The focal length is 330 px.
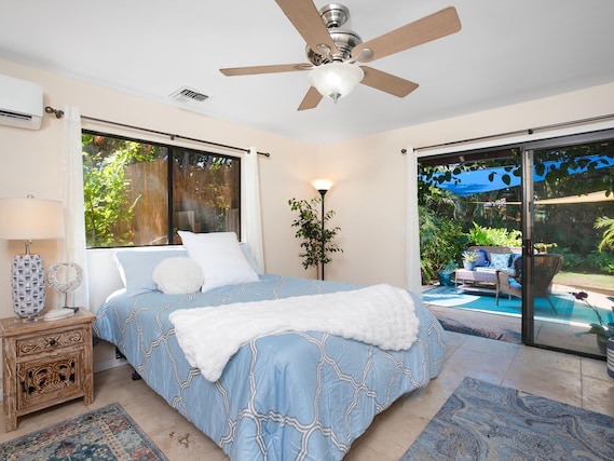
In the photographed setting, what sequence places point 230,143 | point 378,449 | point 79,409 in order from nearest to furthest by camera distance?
point 378,449 < point 79,409 < point 230,143

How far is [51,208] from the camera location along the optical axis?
6.89ft

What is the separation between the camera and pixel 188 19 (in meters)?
1.91

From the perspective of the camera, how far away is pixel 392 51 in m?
1.63

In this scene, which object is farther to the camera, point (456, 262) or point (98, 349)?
point (456, 262)

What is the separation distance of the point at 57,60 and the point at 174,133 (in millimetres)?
1032

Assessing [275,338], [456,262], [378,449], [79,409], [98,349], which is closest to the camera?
[275,338]

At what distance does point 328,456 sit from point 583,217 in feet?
10.2

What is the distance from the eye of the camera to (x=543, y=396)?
2.27 meters

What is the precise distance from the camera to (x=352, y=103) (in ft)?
10.5

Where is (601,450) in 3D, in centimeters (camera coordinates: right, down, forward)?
(149, 112, 172)

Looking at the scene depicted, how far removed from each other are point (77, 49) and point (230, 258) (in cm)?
185

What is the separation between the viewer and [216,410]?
4.88 ft

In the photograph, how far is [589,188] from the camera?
3.03m

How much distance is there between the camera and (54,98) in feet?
8.04

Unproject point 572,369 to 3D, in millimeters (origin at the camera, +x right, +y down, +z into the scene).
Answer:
(2144, 1126, 2741)

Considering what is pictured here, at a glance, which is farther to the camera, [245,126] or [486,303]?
[486,303]

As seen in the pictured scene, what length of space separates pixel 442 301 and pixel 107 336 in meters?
4.91

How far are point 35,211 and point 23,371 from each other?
0.95m

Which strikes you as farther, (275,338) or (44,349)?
(44,349)

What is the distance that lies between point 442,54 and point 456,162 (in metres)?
1.96

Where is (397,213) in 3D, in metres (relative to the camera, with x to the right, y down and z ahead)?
(1.08, -0.21, 4.00)

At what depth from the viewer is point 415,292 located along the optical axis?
3655 mm
